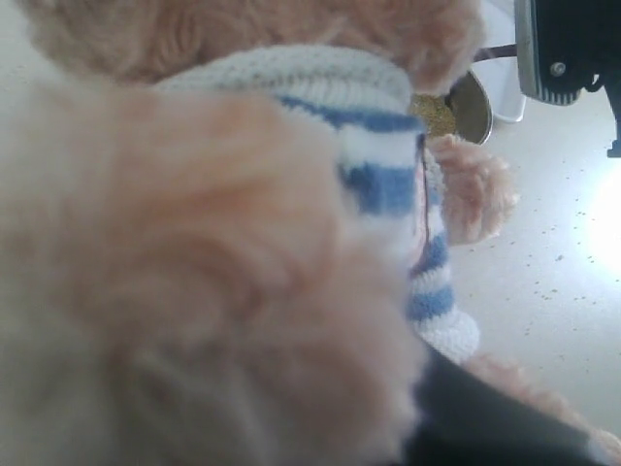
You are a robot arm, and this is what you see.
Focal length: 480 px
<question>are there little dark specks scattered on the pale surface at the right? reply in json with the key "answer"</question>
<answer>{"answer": "yes"}</answer>
<question>Judging by depth only, is the surface at (x=461, y=108) nearer to the viewer than the surface at (x=571, y=197)? Write 1 for yes and 0 for no.</question>
<answer>1</answer>
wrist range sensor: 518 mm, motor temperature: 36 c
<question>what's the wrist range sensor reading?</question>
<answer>518 mm</answer>
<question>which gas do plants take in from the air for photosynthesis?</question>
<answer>carbon dioxide</answer>
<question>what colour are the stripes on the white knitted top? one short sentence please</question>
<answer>the stripes are blue.</answer>
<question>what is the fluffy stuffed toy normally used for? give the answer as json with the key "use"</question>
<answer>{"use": "playing with or cuddling"}</answer>
<question>The table at (x=583, y=242) and the surface at (x=570, y=331): distance, in inches? Just the number.</question>
<answer>4.1</answer>
<question>I'm wondering how far the surface at (x=595, y=319) is from the surface at (x=461, y=108). Give it in inches. Just the number.</question>
<answer>8.0</answer>
